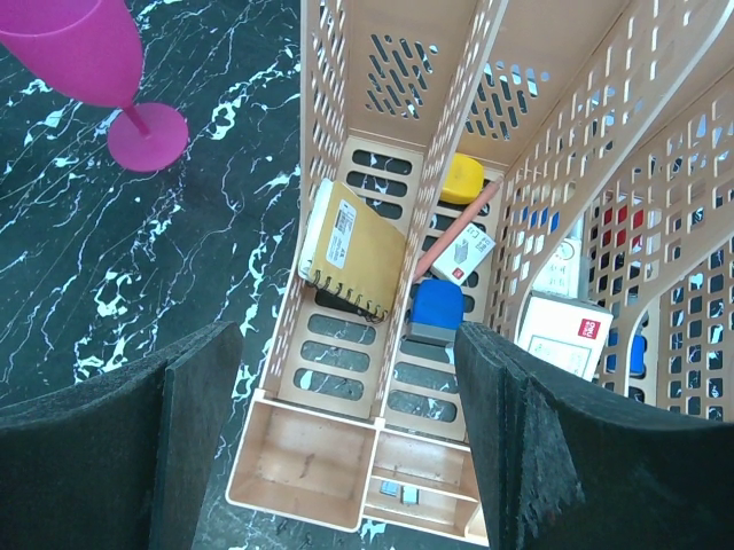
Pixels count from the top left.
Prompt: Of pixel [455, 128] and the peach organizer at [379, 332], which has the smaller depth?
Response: Pixel [455, 128] is the nearer one.

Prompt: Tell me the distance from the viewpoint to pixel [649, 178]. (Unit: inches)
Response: The camera is 13.2 inches from pixel [649, 178].

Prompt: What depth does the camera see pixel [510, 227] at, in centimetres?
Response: About 38.5 centimetres from the camera.

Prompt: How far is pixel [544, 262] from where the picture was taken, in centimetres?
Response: Estimated at 28.9 centimetres.

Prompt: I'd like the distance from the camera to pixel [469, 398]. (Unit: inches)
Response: 5.2 inches.

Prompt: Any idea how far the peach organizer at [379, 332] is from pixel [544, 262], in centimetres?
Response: My estimate is 15.4 centimetres.

